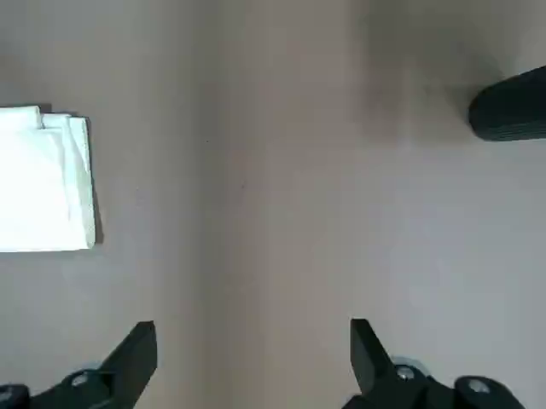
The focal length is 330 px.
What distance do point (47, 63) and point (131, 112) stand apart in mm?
165

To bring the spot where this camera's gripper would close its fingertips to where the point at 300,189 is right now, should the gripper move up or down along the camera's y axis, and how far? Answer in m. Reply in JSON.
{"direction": "up", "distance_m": 0.084}

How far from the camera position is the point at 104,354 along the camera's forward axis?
0.638 meters

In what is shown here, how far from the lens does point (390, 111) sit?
56.6 centimetres

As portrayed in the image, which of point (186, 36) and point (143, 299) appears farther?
point (143, 299)

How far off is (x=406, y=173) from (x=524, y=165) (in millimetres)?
206

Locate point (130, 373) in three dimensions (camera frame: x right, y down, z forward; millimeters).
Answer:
(-51, 59, 116)

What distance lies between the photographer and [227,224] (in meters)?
0.598

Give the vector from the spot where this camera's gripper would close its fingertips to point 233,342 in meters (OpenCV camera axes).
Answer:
(-0.069, 0.207, 0.473)

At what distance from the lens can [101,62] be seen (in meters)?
0.564

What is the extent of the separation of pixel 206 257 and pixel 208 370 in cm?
22.6

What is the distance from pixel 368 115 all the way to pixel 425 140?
0.354 feet

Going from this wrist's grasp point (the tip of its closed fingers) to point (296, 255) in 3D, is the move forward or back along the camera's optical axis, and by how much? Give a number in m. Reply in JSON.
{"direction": "forward", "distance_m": 0.448}

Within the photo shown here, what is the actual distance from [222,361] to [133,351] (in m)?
0.576

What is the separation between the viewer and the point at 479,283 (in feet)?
1.983

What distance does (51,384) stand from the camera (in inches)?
25.55

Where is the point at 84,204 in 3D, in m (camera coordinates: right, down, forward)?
(-0.344, -0.003, 0.594)

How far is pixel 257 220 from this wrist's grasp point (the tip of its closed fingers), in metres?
0.442

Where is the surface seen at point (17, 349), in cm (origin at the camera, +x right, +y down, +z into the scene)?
(-50.0, 28.1, 64.0)

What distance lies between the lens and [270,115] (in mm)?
570

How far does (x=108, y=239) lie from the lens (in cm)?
60.6

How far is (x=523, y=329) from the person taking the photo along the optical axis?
616 millimetres

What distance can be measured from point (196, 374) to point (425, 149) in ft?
1.966

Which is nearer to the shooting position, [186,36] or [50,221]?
[186,36]
